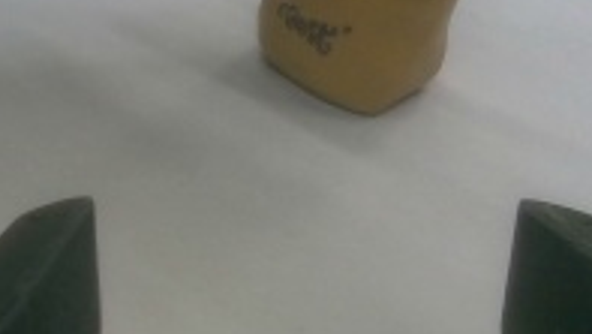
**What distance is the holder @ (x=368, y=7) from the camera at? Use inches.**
That's 10.2 in.

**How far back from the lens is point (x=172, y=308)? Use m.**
Somewhere near 0.197 m.

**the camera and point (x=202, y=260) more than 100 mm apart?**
yep

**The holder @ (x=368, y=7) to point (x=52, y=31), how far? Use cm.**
Looks like 15.5 cm.

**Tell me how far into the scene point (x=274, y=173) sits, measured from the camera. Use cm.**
Around 25.3 cm.

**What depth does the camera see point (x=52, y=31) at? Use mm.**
Maybe 311 mm.

